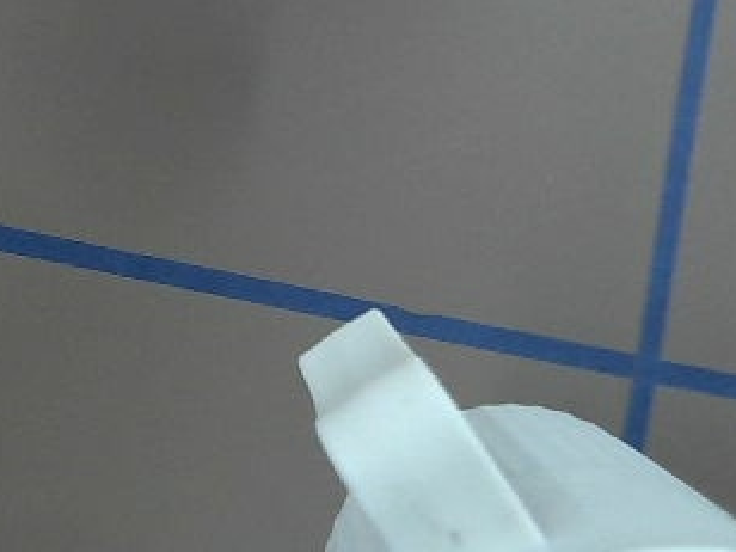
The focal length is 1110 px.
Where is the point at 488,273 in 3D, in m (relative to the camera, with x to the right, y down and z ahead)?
(0.048, -0.001, 0.448)

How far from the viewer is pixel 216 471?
0.436 meters

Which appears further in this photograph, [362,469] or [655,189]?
[655,189]

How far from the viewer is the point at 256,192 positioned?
17.09 inches

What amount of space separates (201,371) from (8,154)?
11.3 cm

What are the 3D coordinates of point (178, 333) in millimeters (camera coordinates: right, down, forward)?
(-74, 22, 432)

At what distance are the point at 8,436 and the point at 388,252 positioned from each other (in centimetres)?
16.4

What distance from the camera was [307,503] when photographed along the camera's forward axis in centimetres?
44.1

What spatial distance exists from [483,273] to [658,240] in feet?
0.238

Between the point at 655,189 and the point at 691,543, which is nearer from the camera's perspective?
the point at 691,543

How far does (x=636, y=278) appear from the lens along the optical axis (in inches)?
17.97

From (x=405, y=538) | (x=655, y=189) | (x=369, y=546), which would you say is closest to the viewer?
(x=405, y=538)

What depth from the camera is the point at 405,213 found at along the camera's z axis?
1.451 ft

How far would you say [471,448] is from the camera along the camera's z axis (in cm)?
17.7

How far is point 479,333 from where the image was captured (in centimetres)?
44.8

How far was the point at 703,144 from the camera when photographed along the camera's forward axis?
0.458 metres

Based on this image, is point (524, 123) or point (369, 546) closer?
point (369, 546)

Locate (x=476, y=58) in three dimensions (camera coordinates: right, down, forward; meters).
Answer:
(0.043, -0.087, 0.444)

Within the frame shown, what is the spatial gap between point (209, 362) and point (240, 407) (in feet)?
0.071

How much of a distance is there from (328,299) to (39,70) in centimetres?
14.4

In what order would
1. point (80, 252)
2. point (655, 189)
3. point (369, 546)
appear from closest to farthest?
point (369, 546), point (80, 252), point (655, 189)

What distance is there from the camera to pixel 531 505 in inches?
7.74

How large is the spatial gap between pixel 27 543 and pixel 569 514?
0.294 meters
